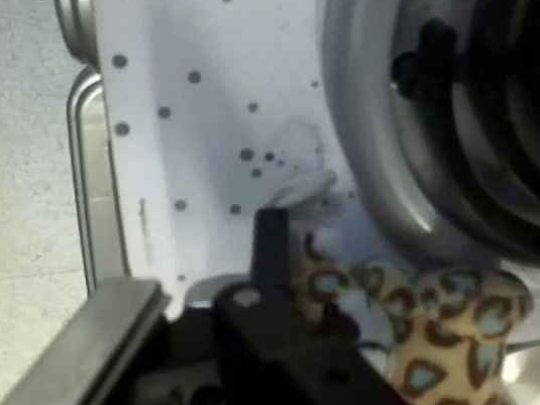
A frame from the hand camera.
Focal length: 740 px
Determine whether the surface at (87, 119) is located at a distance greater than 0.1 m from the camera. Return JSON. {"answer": true}
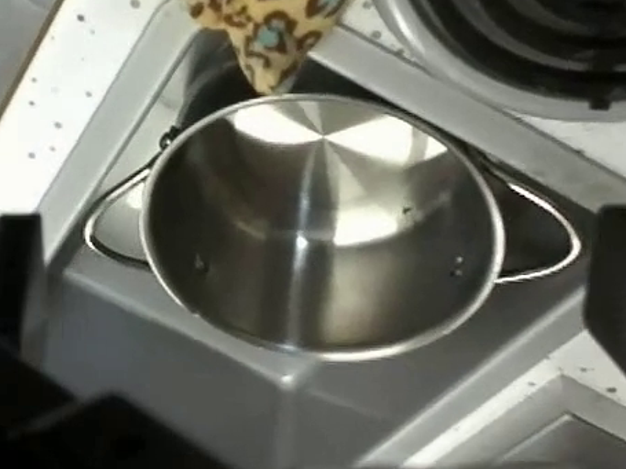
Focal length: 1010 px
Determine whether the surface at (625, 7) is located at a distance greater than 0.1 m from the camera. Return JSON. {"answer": true}
